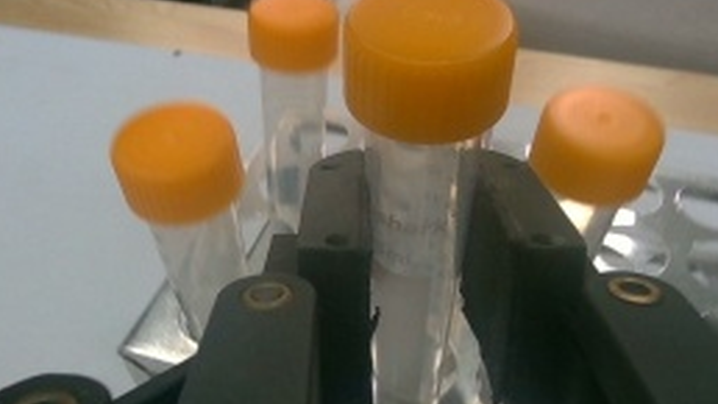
- After a top-bottom mirror of this image, would the orange screw cap at (599, 129) sit in the left or right half?
- right
- Moving the orange screw cap at (599, 129) only sideways to close the gap with the orange-capped tube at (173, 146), does it go left or right?
- left
- Would the orange-capped tube be in the half of this photo touching the neighbouring image if the neighbour went on the right?
- no
